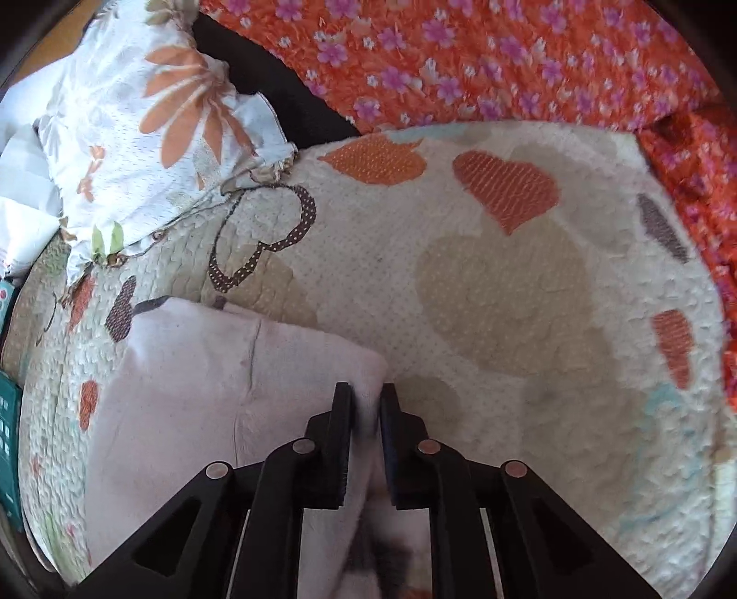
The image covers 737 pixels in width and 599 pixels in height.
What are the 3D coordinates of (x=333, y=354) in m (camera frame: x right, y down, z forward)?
(-0.014, 0.017, 0.128)

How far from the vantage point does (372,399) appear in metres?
0.108

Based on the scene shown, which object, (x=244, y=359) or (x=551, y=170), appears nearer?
(x=244, y=359)

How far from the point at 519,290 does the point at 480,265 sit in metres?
0.027

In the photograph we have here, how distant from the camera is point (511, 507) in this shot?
0.050m

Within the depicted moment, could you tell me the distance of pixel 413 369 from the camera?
0.141m

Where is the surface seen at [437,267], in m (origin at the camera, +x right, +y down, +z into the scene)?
(0.043, -0.029, 0.160)

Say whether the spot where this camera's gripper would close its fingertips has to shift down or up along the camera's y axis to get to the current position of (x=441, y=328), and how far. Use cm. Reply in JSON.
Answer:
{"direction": "up", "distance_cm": 3.1}

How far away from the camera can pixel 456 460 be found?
0.220 feet

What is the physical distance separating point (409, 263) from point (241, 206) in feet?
0.554

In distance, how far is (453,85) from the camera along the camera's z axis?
0.216m

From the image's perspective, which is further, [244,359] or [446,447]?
[244,359]

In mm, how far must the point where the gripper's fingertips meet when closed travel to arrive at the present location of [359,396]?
21

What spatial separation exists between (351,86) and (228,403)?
316 millimetres

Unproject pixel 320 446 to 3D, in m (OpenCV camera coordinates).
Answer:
(-0.013, 0.038, 0.076)

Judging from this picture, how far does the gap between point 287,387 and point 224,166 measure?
237 mm

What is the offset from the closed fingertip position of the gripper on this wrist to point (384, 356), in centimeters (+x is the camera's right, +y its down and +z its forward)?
(1.0, -1.6, 1.7)

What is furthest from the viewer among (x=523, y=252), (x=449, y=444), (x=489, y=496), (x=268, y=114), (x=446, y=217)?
(x=268, y=114)

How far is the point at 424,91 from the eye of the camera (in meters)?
0.230

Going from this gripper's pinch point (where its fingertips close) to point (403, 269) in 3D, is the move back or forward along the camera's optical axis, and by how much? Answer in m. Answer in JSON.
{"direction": "forward", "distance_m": 0.035}

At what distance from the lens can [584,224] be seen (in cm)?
15.0

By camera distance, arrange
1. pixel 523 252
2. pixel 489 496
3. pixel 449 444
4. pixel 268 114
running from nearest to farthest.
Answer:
pixel 489 496 → pixel 449 444 → pixel 523 252 → pixel 268 114

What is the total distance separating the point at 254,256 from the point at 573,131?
360 mm

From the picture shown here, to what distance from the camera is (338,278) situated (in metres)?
0.170

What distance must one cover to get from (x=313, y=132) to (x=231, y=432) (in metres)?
0.310

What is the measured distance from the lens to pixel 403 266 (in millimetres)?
165
